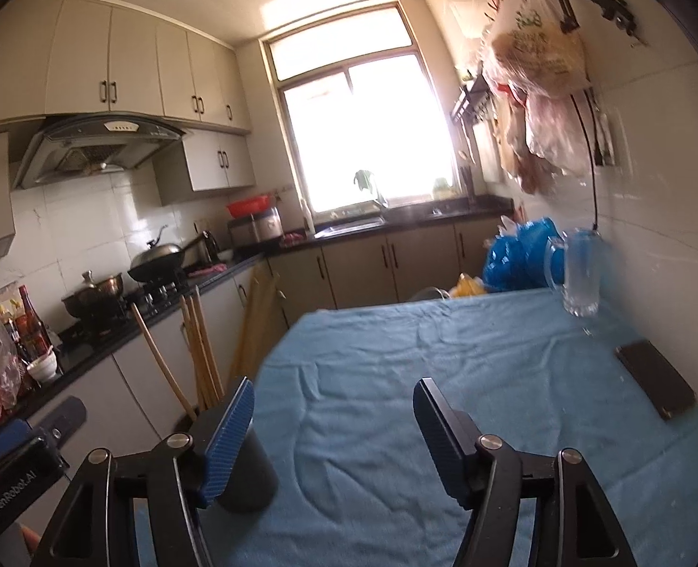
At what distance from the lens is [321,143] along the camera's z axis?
2.069 m

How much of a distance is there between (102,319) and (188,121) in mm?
1183

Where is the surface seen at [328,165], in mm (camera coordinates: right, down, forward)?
(-144, -891, 2116)

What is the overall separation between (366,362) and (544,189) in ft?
3.163

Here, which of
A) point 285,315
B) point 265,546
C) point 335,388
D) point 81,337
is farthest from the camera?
point 285,315

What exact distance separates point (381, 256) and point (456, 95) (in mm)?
1268

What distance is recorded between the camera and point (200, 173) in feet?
5.073

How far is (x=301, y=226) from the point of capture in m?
2.190

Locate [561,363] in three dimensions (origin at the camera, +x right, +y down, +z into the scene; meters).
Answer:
(0.309, 0.108, 0.335)

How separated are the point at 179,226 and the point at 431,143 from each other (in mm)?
1806

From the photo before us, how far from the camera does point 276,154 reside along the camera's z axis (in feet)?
6.763

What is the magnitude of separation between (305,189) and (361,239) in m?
0.882

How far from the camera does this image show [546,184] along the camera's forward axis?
87.3 cm

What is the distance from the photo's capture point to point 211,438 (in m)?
0.071

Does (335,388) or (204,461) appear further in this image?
(335,388)

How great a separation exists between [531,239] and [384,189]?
149.4 cm

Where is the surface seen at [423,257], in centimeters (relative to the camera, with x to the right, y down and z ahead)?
(39.2, -14.2, 152.9)

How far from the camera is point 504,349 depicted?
1.353ft

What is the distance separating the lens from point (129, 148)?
103.6cm

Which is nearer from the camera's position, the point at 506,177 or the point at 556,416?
the point at 556,416

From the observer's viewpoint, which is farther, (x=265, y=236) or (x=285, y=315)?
(x=285, y=315)

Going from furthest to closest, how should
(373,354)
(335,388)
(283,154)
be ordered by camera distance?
(283,154)
(373,354)
(335,388)

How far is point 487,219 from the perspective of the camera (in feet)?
4.542
